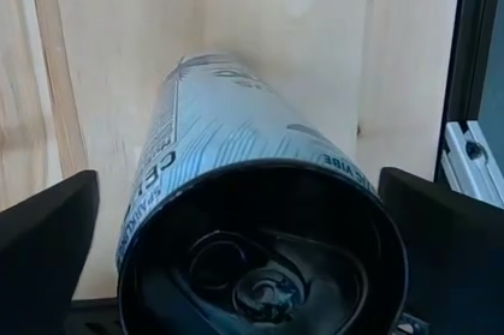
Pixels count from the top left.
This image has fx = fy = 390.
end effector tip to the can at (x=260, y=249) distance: 0.035 m
